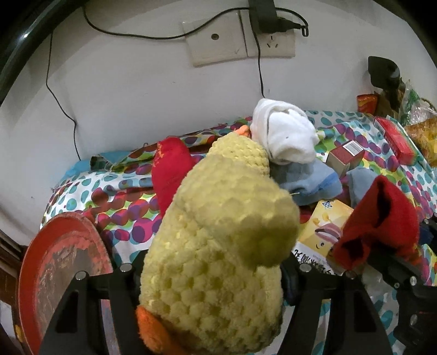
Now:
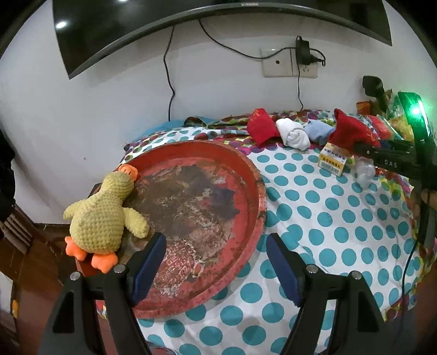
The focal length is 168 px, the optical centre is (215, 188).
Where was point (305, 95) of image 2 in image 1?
[274, 88]
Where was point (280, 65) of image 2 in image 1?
[220, 41]
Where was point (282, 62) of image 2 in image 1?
[224, 35]
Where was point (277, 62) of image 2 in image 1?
[215, 36]
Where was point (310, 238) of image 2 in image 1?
out of view
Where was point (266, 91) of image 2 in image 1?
[201, 91]
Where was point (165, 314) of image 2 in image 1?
out of view
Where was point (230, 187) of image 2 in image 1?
hidden
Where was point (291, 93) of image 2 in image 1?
[248, 87]
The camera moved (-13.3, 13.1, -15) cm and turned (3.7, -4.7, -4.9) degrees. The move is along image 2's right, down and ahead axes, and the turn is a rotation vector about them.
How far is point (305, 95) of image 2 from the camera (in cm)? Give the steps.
Match in image 1: (274, 88)
Lens distortion: too large to triangulate
Depth ≈ 39.2 cm
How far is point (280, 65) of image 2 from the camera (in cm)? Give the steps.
Match in image 1: (220, 41)
Lens distortion: too large to triangulate
Depth ≈ 33.6 cm
